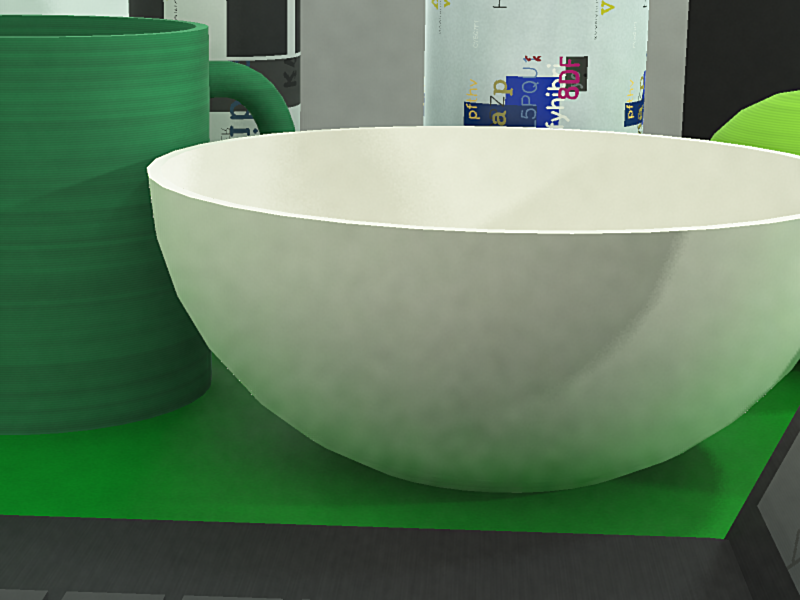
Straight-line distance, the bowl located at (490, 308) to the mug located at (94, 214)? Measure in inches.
Best guess: 4.8 inches.
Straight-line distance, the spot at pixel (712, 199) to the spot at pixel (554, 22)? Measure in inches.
Best guess: 2.6 inches.
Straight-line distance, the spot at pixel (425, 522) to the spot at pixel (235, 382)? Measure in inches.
Best guess: 4.4 inches.
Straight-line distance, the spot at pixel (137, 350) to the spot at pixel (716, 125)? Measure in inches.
Best guess: 23.7 inches.
